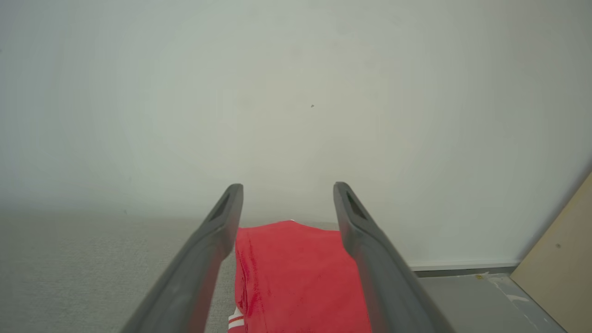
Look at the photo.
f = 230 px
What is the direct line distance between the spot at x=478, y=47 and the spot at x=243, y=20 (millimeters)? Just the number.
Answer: 482
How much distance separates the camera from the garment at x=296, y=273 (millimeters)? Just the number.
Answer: 268
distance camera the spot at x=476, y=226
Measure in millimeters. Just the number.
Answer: 681
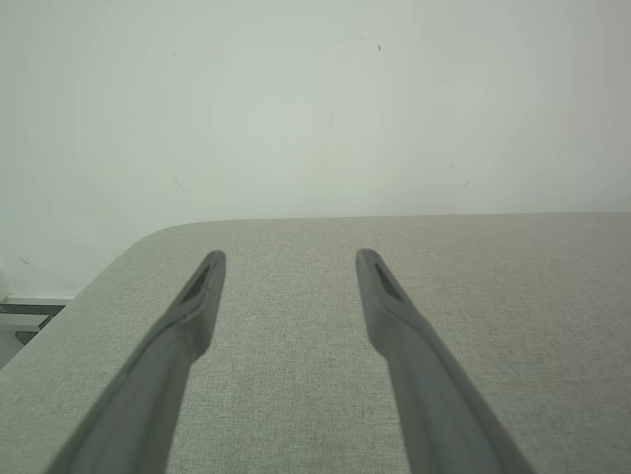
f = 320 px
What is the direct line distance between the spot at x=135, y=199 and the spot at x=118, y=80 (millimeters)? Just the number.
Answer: 235
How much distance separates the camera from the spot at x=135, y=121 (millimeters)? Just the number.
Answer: 605
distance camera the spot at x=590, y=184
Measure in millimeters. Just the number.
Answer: 656
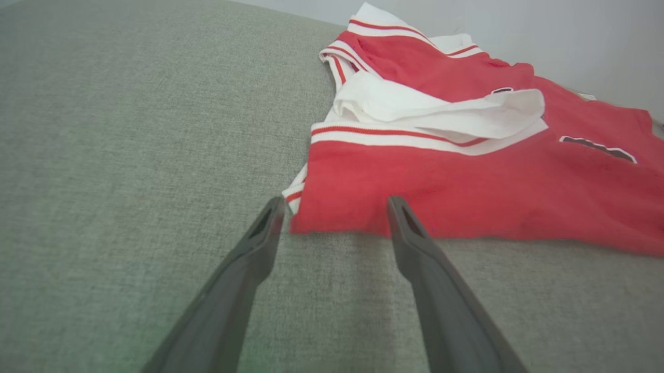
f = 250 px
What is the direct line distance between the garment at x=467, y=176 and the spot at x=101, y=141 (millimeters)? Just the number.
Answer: 190
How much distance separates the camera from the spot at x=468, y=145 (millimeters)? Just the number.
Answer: 148
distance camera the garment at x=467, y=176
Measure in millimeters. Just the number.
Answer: 136
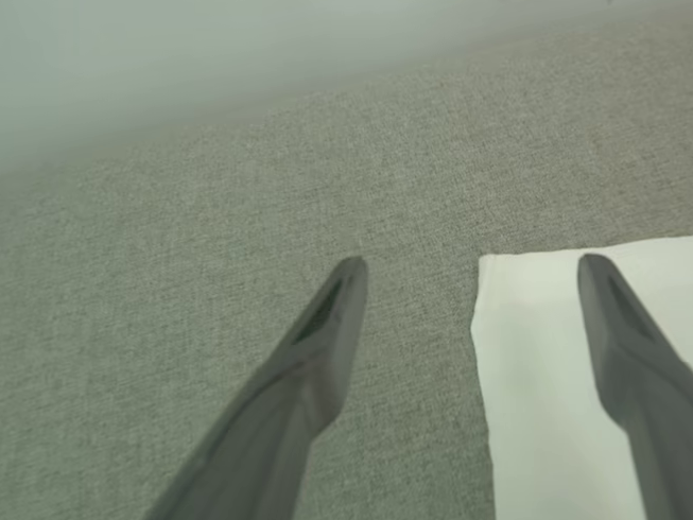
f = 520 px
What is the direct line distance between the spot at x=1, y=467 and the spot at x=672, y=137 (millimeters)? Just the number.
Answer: 267
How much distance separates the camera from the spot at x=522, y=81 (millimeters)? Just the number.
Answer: 232
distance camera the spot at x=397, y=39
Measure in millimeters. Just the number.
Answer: 370
